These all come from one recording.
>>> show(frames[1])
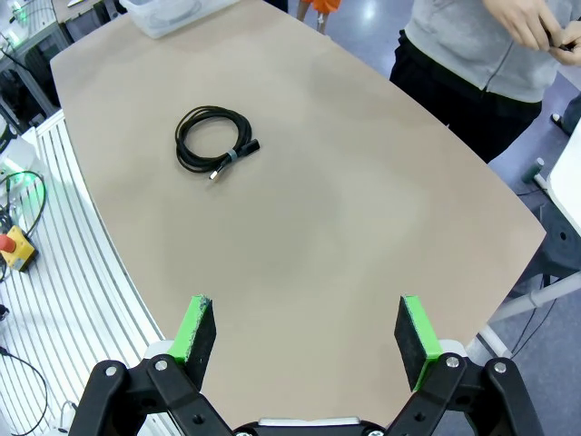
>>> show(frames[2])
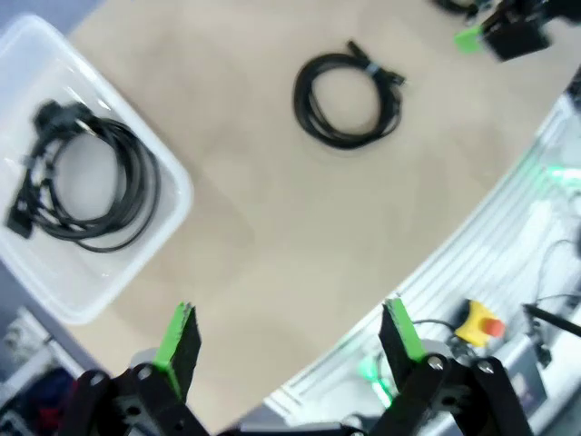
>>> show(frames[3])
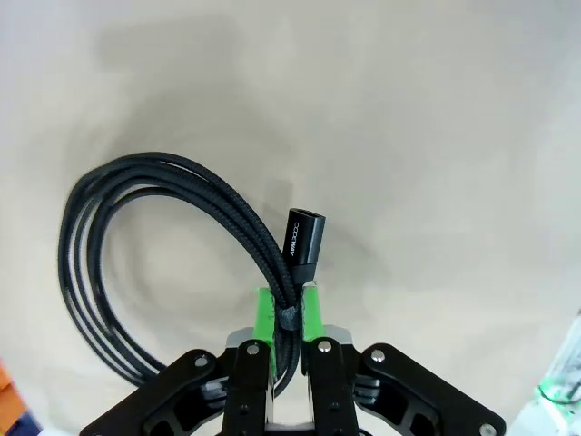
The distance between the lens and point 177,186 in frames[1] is 51.0 cm.
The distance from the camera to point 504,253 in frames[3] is 17.8 cm.
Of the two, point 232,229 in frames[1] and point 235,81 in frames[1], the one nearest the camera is point 232,229 in frames[1].
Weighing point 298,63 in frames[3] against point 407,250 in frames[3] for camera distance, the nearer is point 298,63 in frames[3].
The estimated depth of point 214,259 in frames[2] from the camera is 40.6 cm.
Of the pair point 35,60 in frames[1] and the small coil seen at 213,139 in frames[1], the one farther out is point 35,60 in frames[1].
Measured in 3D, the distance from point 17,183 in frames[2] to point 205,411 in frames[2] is 43.0 cm.
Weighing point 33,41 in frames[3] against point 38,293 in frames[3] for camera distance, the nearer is point 33,41 in frames[3].
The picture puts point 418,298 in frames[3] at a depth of 19.2 cm.
